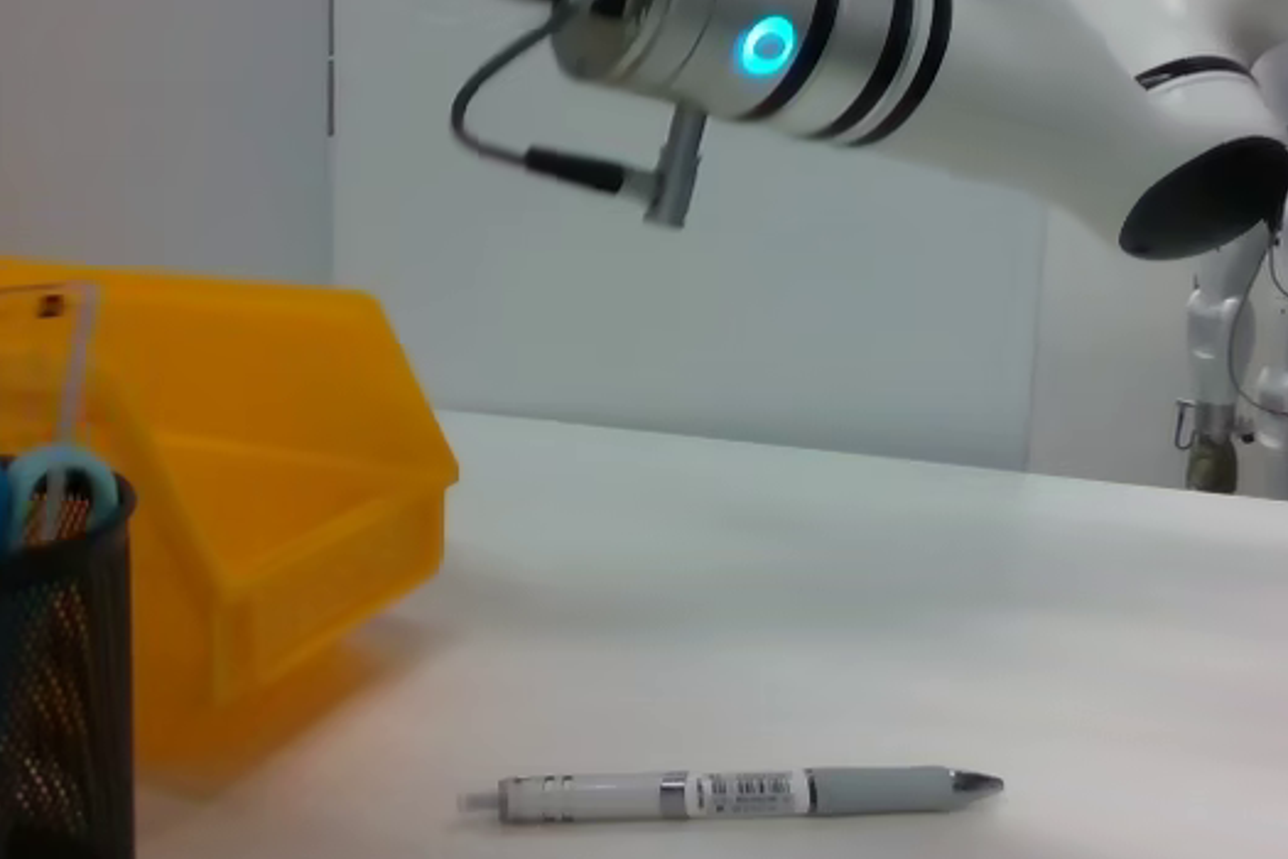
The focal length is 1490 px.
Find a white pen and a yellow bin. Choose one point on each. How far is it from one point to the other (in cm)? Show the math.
White pen: at (828, 793), depth ~ 40.4 cm
Yellow bin: at (258, 408), depth ~ 53.4 cm
Offset in the image plane ~ 20.1 cm
Depth offset = 53.4 - 40.4 = 13.0 cm
Total distance = sqrt(offset in the image plane**2 + depth offset**2) = sqrt(20.1**2 + 13.0**2) = 23.9 cm
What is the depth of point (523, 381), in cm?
86.0
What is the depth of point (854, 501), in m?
0.71
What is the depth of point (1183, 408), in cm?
225.7
